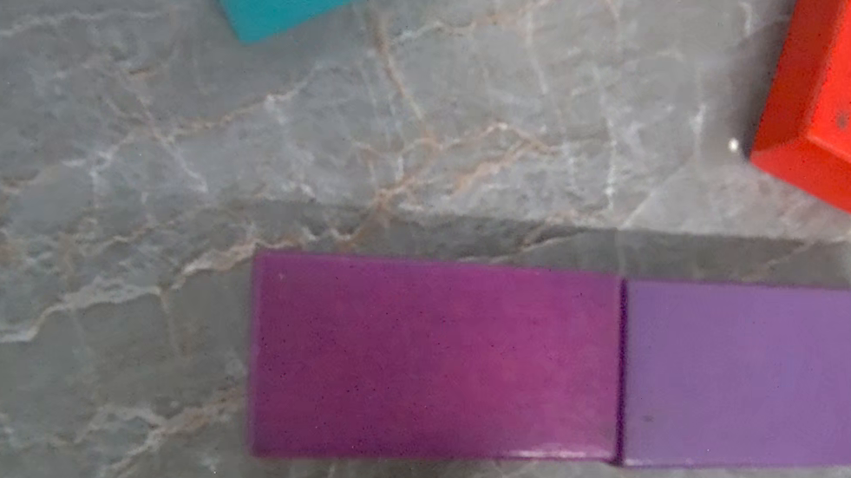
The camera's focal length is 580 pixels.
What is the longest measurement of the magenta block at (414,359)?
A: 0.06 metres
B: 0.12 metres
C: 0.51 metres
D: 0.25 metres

A

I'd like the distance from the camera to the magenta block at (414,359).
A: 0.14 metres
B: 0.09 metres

B

